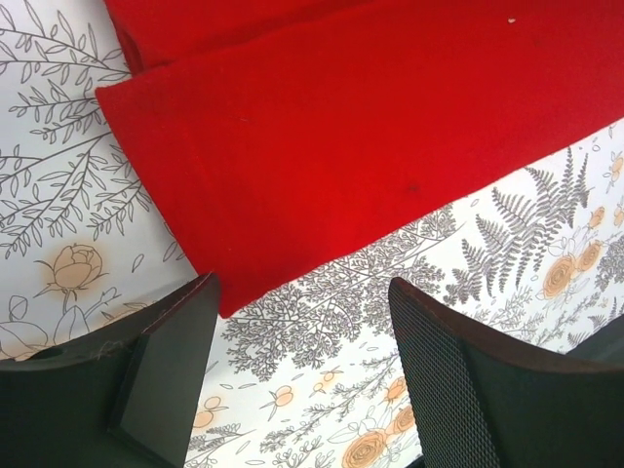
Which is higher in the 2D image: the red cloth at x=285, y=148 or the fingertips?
The red cloth at x=285, y=148 is higher in the 2D image.
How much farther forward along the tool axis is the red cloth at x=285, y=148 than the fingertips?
Close to 4.8 cm.
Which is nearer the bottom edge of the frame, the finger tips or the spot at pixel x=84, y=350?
The spot at pixel x=84, y=350 is closer to the bottom edge than the finger tips.
